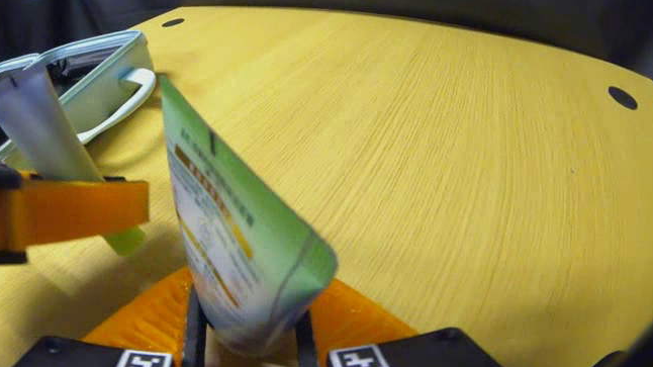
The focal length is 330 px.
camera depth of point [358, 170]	272 mm
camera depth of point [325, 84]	369 mm
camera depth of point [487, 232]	221 mm
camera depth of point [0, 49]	572 mm
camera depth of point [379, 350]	80 mm
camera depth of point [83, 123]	256 mm
